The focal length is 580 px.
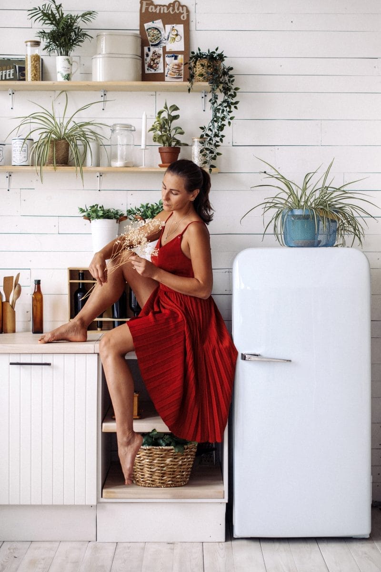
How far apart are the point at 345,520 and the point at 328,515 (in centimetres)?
8

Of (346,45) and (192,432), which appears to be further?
(346,45)

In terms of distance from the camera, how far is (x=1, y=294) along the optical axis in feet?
9.02

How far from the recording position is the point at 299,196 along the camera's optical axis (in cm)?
291

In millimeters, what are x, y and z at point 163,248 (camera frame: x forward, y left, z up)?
(2496, 118, 163)

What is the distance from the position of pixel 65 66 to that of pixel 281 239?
1.31 metres

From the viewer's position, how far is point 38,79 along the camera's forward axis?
9.00 feet

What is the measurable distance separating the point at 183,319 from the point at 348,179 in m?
1.18

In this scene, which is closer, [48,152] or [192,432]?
[192,432]

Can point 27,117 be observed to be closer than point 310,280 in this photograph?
No

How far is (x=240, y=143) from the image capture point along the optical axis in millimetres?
2881

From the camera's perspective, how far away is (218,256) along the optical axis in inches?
114

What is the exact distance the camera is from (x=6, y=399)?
2393 millimetres

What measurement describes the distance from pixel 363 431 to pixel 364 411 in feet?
0.27

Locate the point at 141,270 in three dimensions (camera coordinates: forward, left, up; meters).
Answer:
(2.33, 0.20, 0.06)

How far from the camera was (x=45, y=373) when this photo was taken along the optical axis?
2389 mm

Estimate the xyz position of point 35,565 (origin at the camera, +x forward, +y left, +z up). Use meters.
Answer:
(2.22, 0.59, -1.07)

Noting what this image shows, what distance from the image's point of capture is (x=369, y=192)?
9.52ft

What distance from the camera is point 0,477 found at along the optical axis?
2.39m

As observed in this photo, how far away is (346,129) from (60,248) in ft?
5.08

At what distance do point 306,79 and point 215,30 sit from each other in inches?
20.2
